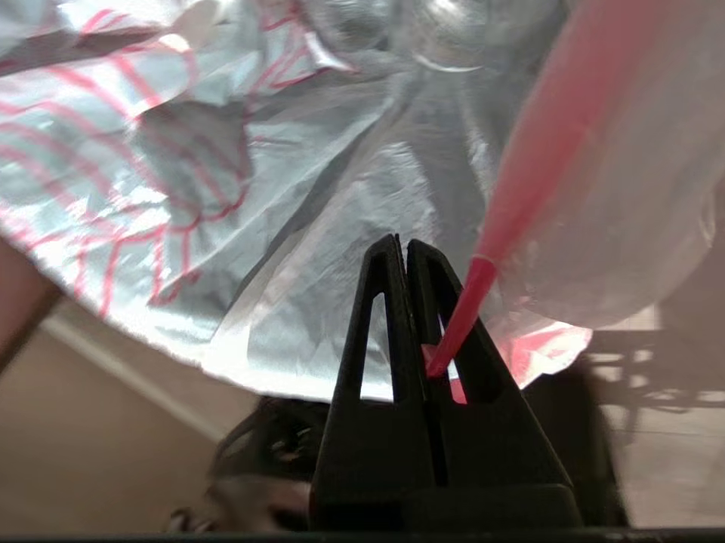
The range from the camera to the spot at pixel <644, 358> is 59.4 cm.
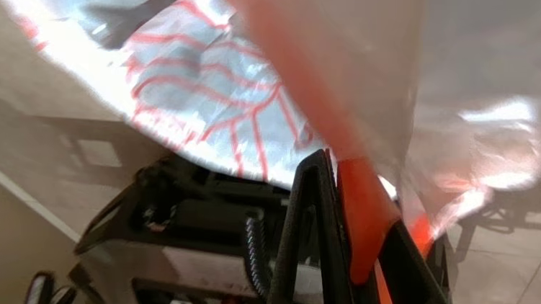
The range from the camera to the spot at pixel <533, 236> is 69.4 cm.
